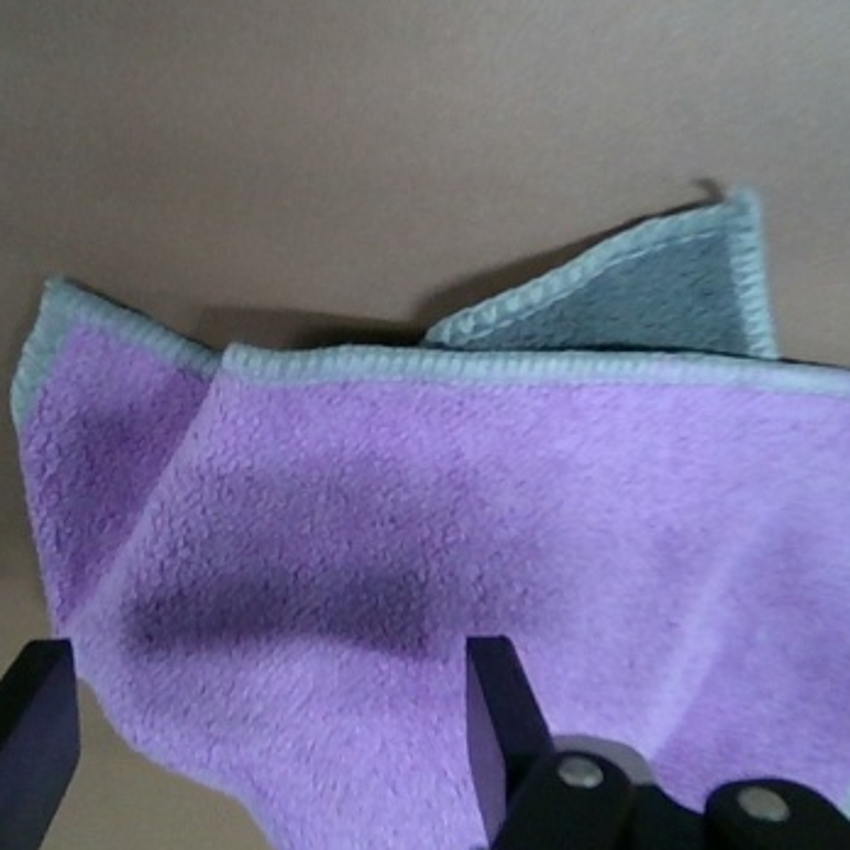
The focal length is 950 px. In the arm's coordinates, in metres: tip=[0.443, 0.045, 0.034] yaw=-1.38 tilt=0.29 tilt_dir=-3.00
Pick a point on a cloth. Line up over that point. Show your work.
Cloth: at (267, 729)
Where the gripper would land: (275, 634)
Error right in the picture ≈ -0.002 m
Error up in the picture ≈ -0.015 m
Picture right, in the arm's axes = (cos(yaw), sin(yaw)) = (cos(-1.38), sin(-1.38)) = (0.190, -0.982)
Picture up, in the arm's axes = (-sin(yaw), cos(yaw)) = (0.982, 0.190)
Move = error right · picture right + error up · picture up = -0.002 · (0.190, -0.982) + (-0.015) · (0.982, 0.190) = (-0.015, -0.001) m
New position = tip + move = (0.443, 0.045) + (-0.015, -0.001) = (0.428, 0.044) m
Length of the move = √((-0.015)² + (-0.001)²) = 0.015 m
Lined up before moving (within 0.02 m)? 0.015 < 0.02, so yes
